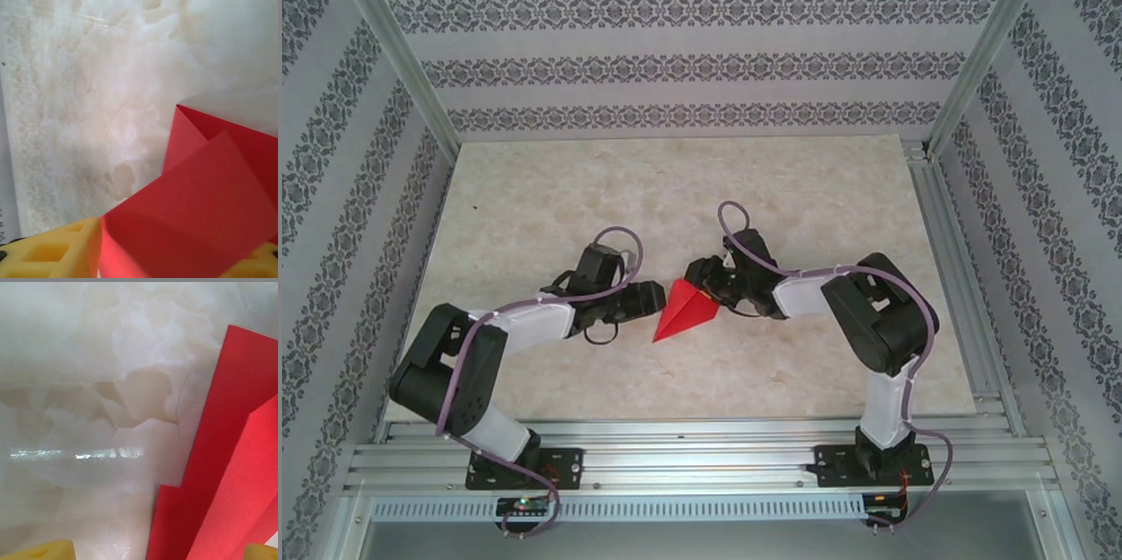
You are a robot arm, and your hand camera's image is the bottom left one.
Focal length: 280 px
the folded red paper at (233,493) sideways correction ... 3.3 cm right
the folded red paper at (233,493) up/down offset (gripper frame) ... 0.2 cm up
